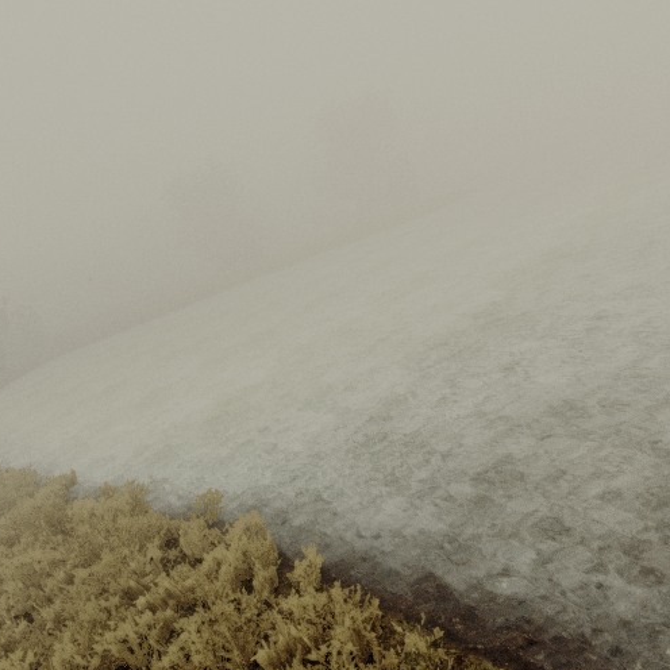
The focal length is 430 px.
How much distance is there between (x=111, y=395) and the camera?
19.2m

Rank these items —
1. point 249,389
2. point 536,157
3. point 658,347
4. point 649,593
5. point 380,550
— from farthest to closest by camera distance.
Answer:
point 536,157 → point 249,389 → point 658,347 → point 380,550 → point 649,593

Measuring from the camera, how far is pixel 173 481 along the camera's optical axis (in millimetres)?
8488

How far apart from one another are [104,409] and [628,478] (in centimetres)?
1740

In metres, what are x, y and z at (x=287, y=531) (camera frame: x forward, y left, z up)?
(5.93, 0.68, -2.72)

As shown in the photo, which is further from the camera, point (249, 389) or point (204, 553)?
point (249, 389)

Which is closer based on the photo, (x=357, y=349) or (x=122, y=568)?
(x=122, y=568)

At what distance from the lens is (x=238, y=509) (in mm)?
6764

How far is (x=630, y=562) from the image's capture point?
4132 millimetres

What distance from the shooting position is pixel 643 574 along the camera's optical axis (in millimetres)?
3997

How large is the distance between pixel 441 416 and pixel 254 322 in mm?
18209

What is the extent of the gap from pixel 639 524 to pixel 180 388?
14.5 m

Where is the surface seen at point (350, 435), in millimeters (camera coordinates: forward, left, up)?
(7982, -258, -1853)

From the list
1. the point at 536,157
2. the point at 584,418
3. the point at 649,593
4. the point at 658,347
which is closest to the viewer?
the point at 649,593

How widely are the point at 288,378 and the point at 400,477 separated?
6.55 meters

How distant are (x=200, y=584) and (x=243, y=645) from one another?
125cm

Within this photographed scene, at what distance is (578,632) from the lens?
12.0 feet

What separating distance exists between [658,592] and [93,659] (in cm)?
530

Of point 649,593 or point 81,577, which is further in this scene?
point 81,577
